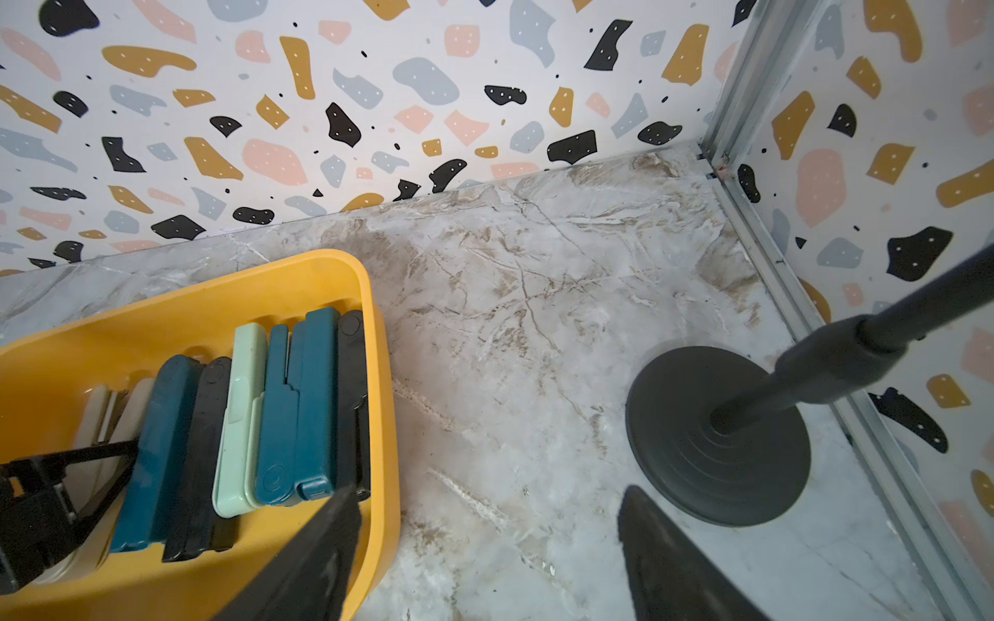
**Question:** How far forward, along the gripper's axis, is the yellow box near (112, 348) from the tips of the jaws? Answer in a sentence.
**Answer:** Measured along the approach axis, the fingertips are short of the yellow box near (112, 348) by 19.9cm.

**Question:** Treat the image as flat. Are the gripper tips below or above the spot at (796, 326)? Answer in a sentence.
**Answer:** In the image, the gripper tips are below the spot at (796, 326).

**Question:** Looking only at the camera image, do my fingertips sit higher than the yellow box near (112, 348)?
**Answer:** No.

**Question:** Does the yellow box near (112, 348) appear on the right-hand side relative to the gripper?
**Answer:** No

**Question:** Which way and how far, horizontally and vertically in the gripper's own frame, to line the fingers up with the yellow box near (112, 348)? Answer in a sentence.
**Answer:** The in-plane displacement from the gripper axis to the yellow box near (112, 348) amounts to 34.2cm to the left and 8.1cm down.

